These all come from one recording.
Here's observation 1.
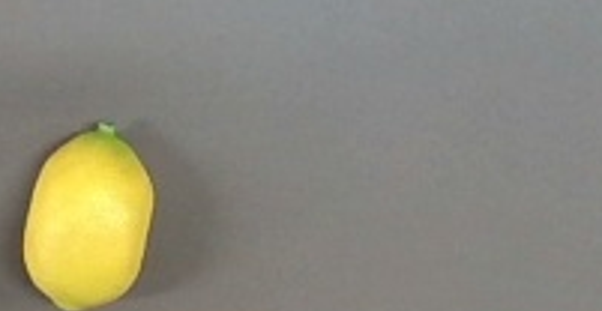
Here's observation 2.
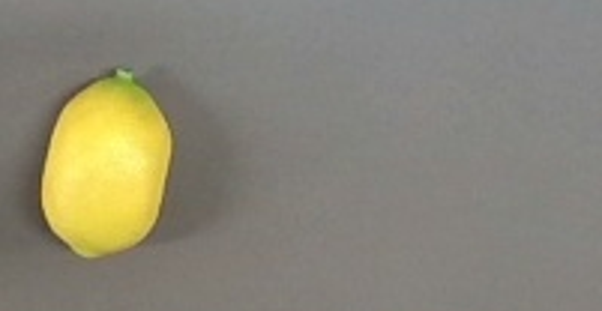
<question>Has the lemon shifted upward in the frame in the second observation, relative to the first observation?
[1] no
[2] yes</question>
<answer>[2]</answer>
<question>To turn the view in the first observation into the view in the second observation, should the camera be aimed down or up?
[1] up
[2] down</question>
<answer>[2]</answer>
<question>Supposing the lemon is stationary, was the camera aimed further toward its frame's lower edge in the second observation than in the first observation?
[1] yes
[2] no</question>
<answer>[1]</answer>
